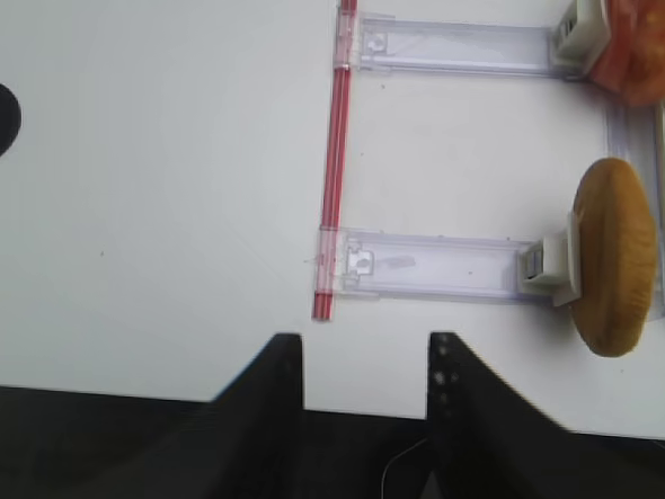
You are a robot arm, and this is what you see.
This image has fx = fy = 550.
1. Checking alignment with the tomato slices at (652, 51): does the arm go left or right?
Measured against the claw, the tomato slices at (652, 51) lie right.
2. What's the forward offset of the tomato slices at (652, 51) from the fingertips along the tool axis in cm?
In the pointing direction, the distance still to close between the jaws and the tomato slices at (652, 51) is 21.1 centimeters.
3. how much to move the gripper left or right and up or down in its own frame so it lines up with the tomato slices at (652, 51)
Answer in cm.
Aligning the claw with the tomato slices at (652, 51) in the gripper frame takes 15.6 centimeters right and 5.8 centimeters up.
